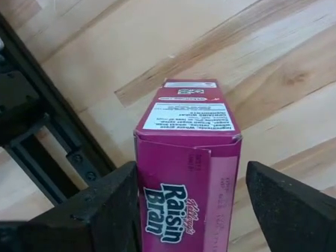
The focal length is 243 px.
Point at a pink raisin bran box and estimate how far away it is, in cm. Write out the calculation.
Location: (187, 152)
Endpoints: (139, 169), (237, 169)
Span in pixels = 237 - 139 = 98 px
Real span: about 3.9 cm
Depth = focal length * real span / span in pixels = 243 * 3.9 / 98 = 9.7 cm
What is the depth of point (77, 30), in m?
0.20
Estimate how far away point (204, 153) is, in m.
0.09
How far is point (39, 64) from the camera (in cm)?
21.0
